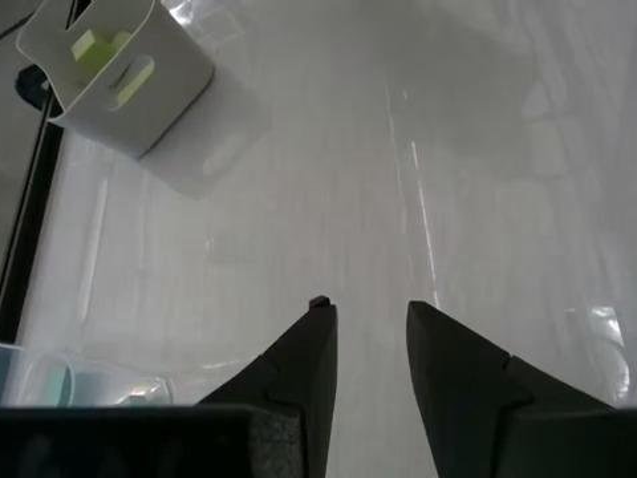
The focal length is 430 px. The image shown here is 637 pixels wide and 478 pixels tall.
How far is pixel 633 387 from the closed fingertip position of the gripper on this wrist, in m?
0.151

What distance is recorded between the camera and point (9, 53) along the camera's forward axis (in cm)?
326.7

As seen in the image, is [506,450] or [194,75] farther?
[194,75]

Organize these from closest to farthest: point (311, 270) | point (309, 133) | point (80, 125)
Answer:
point (311, 270), point (309, 133), point (80, 125)

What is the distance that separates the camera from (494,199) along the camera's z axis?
23.9 centimetres

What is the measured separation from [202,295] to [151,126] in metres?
0.178

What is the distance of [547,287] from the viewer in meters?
0.211

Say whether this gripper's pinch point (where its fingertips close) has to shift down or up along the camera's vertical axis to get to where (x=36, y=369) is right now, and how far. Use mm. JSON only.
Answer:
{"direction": "down", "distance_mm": 97}

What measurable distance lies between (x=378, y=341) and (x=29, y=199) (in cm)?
43.6

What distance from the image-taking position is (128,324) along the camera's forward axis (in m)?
0.352

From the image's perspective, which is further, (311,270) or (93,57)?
(93,57)

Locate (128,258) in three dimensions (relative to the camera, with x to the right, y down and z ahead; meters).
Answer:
(-0.166, 0.017, 0.381)

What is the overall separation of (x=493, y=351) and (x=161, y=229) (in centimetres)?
34.1

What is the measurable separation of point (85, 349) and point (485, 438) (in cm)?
38.2

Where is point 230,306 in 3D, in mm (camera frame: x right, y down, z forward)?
(-62, 47, 306)

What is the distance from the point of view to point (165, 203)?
14.97 inches

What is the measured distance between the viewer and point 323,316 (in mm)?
94

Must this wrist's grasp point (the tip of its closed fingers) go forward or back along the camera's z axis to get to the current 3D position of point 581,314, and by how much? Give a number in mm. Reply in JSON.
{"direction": "forward", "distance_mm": 91}

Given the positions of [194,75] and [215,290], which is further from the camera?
[194,75]

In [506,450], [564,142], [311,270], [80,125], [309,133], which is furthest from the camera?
[80,125]

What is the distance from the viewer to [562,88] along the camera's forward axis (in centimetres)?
24.1

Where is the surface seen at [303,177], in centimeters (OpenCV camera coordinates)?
(-1.1, -4.5, 31.3)

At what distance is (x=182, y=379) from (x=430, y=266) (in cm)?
19.0

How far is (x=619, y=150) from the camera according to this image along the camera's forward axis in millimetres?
215

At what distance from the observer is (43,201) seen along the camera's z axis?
487mm

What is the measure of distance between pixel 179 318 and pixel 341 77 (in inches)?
8.63

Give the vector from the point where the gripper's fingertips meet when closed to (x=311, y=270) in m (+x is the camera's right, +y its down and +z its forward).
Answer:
(-0.019, 0.000, 0.173)
